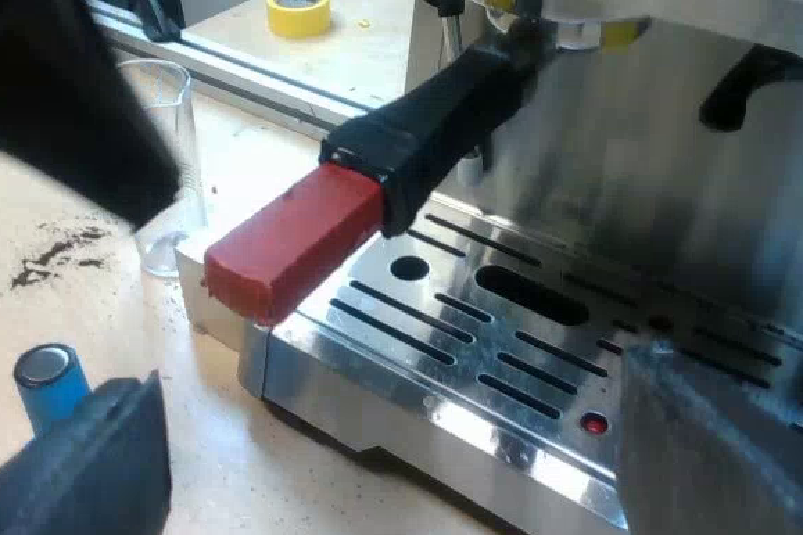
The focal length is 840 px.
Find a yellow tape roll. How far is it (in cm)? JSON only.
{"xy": [297, 11], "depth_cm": 72.1}
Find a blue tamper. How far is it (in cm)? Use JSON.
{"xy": [50, 386], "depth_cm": 33.3}
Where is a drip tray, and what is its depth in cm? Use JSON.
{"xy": [473, 344], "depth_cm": 36.3}
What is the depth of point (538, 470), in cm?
31.8
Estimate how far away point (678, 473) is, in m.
0.09
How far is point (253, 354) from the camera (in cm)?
38.9
